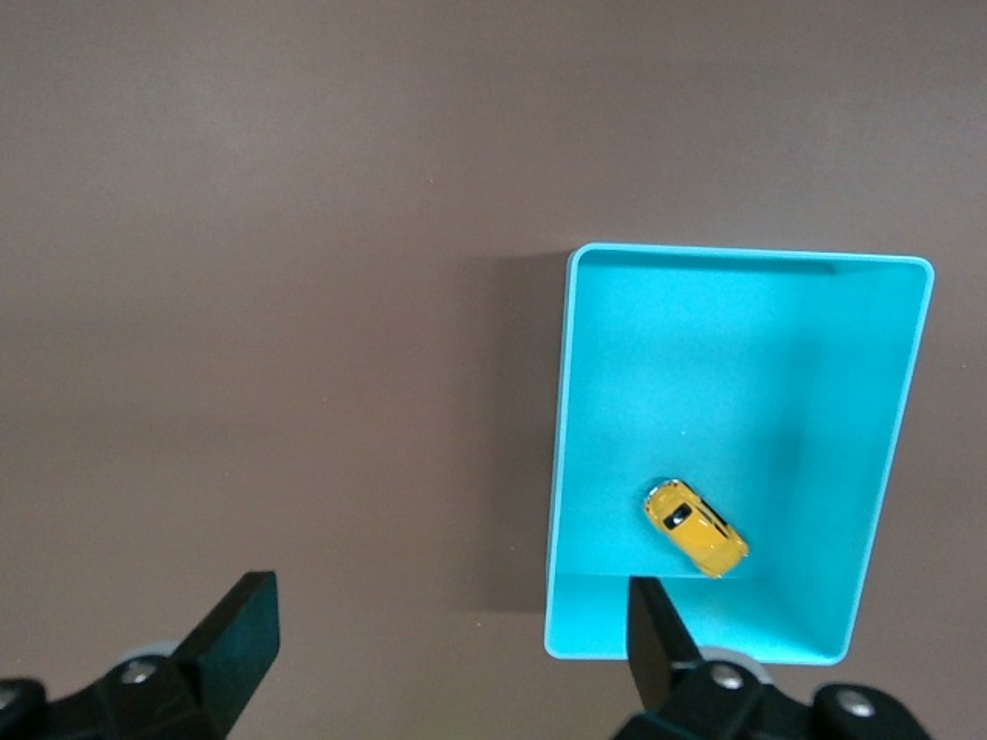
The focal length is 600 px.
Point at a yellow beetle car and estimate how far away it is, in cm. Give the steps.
Position in the image: (676, 509)
Endpoints: (655, 489), (732, 566)
Span in the image = √((732 - 655)² + (566 - 489)²) = 109 px
Real span ≈ 9.4 cm
Depth = focal length · real span / span in the image = 600 · 9.4 / 109 = 51.7 cm
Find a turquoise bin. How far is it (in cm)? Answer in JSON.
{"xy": [745, 373], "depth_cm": 50.9}
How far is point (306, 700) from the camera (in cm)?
59.2
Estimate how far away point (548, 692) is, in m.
0.59
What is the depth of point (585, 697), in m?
0.59
